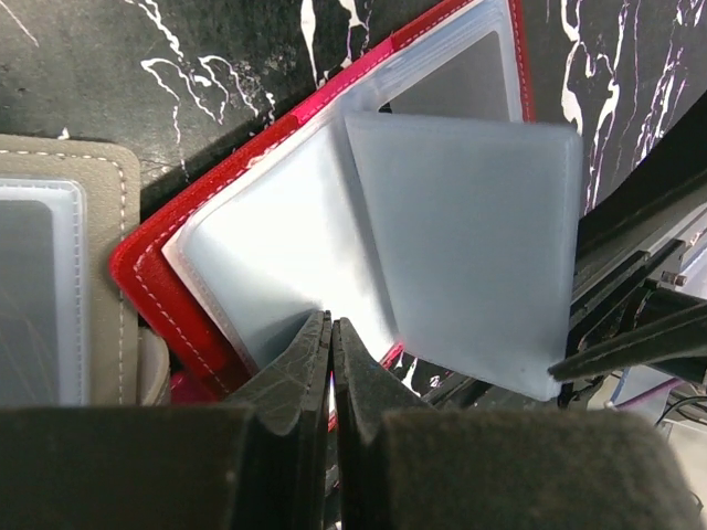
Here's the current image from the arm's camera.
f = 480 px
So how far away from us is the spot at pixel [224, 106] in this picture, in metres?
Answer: It's 0.112 m away.
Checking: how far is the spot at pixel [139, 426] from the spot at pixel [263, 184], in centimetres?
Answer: Roughly 9.3 cm in a straight line.
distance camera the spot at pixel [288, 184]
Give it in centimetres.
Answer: Estimated at 12.5 cm.
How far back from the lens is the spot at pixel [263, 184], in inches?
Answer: 4.7 in, roughly.
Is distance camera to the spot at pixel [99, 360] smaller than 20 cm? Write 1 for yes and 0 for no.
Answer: 1
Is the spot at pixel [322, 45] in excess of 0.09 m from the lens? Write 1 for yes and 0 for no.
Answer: 1
